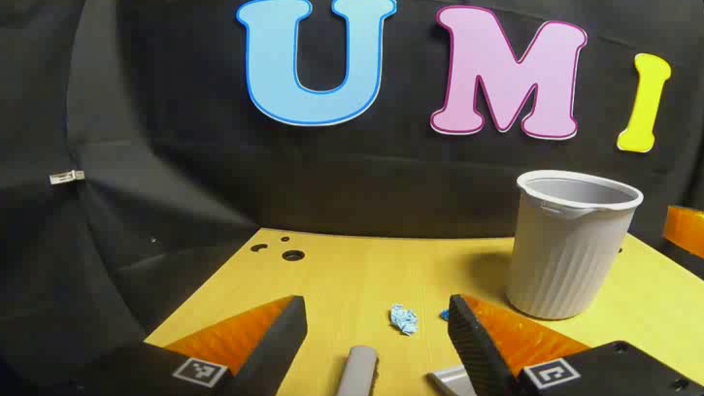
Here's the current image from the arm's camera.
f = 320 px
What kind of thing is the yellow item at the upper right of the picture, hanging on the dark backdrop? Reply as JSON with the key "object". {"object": "letter I"}
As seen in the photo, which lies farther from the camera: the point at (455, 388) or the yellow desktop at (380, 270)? yellow desktop
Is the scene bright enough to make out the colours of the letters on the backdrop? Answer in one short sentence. Yes, the scene is lit well enough to see the letters' colours clearly.
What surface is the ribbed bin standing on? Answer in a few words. The yellow tabletop
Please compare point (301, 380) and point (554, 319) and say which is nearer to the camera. point (301, 380)
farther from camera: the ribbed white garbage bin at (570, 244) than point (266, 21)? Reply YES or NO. NO.
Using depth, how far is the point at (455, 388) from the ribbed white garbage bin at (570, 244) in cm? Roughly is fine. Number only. 27
